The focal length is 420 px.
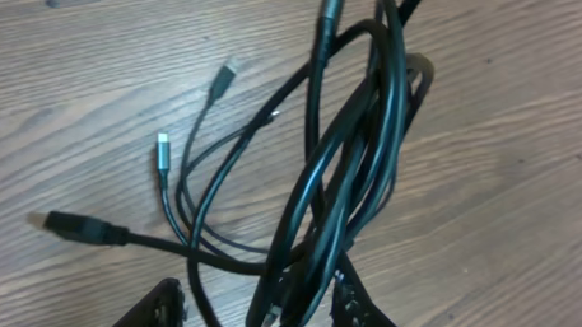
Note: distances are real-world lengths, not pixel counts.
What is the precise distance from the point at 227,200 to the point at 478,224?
264mm

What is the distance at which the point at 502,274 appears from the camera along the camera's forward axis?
1.464 feet

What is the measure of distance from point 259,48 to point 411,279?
0.27 m

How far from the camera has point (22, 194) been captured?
0.31 meters

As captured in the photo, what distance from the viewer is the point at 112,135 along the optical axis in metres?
0.34

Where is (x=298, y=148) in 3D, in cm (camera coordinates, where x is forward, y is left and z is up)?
(39.1, -0.6, 1.4)

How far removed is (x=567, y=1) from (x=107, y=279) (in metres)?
0.59

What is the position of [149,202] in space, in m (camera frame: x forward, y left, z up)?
(0.344, 0.120, -0.033)

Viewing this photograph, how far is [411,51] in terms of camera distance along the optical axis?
0.44 meters

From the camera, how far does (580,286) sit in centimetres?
47.6

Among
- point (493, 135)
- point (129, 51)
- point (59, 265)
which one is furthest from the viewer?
point (493, 135)

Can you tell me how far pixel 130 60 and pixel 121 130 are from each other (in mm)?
62

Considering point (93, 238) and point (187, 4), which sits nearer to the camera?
point (93, 238)

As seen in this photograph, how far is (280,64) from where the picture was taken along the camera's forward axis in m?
0.39

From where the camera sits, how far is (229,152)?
1.208ft

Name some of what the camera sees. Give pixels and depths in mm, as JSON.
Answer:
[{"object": "black plug", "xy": [75, 228], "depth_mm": 322}]

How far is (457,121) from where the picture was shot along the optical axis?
0.45 m

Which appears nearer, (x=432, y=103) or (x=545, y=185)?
(x=432, y=103)
